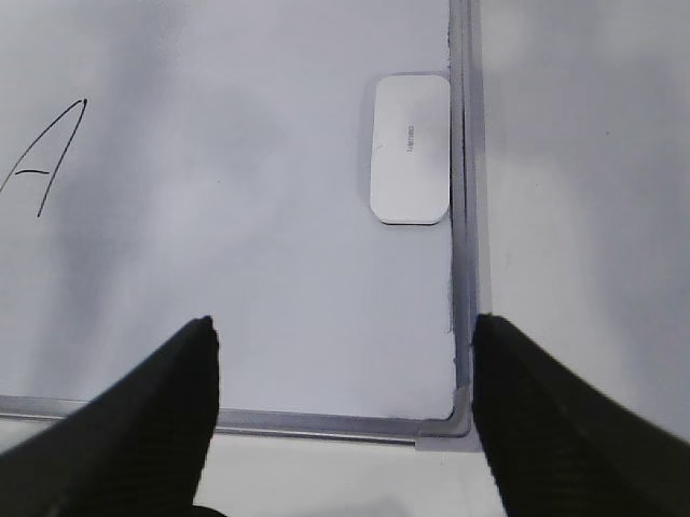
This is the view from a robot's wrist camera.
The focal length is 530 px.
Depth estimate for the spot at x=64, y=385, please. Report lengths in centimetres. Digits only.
42.5
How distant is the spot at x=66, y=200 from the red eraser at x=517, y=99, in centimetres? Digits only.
can't see any red eraser
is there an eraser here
yep
